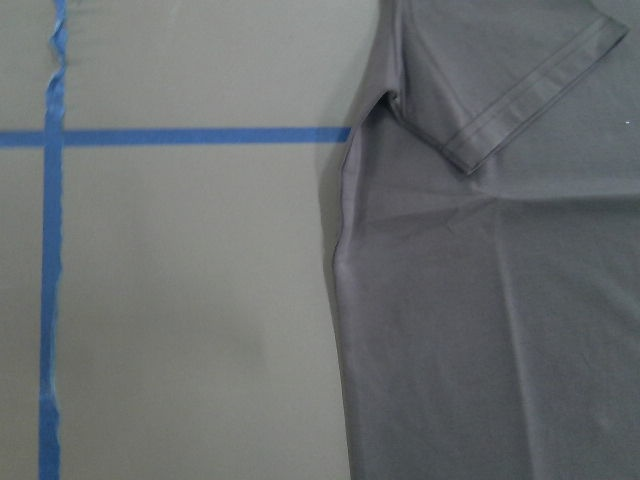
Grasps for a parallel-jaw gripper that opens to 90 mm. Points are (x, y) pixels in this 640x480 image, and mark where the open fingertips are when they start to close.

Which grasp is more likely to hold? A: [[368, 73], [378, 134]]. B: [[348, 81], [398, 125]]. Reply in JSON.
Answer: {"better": "B", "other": "slips"}

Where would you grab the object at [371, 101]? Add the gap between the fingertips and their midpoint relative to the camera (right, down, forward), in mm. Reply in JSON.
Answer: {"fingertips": [[348, 89], [401, 121]], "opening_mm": 37, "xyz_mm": [33, -83, 283]}

